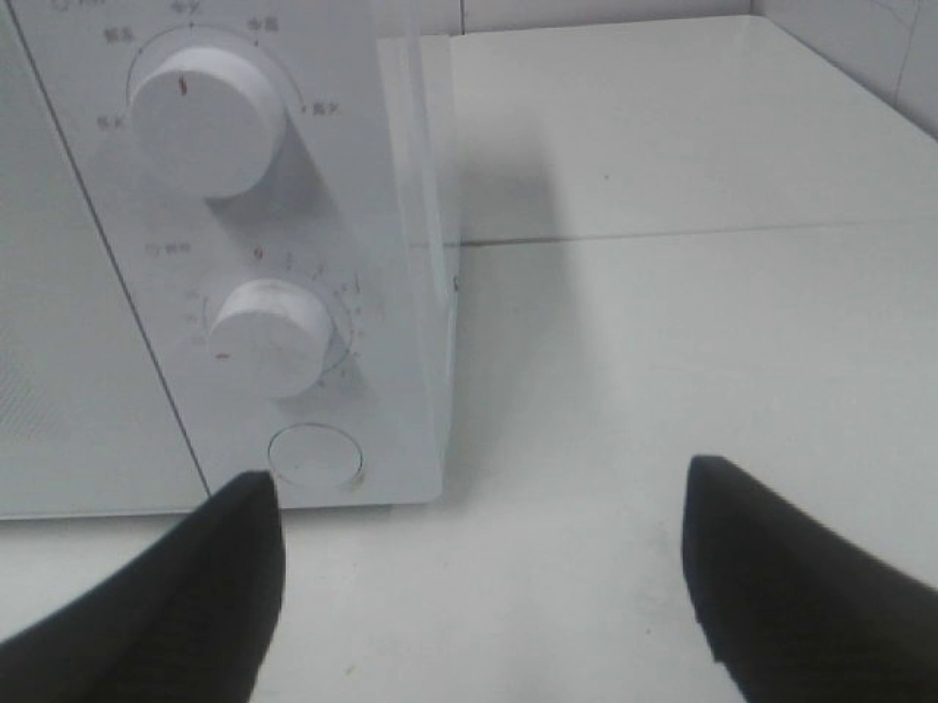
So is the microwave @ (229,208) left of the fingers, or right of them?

left

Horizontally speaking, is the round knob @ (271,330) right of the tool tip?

nope

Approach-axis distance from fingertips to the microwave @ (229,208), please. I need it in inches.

around 4.7 inches

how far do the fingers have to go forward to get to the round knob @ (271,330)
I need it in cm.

around 11.1 centimeters

